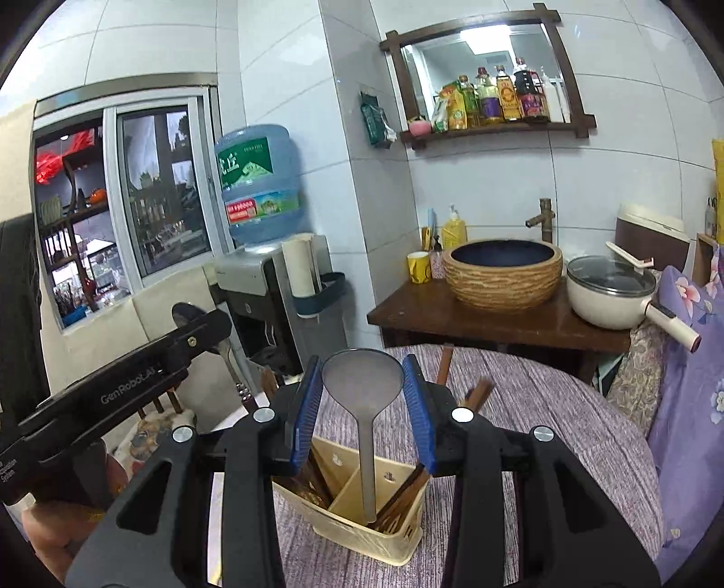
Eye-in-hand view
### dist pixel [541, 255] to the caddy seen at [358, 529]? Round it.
0.88 metres

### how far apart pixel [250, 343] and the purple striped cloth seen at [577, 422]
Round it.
1.04 metres

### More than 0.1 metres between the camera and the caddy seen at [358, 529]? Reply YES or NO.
YES

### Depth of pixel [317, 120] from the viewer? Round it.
0.77 metres

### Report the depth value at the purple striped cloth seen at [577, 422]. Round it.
0.32 metres

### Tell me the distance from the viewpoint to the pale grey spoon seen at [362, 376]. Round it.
0.11 metres

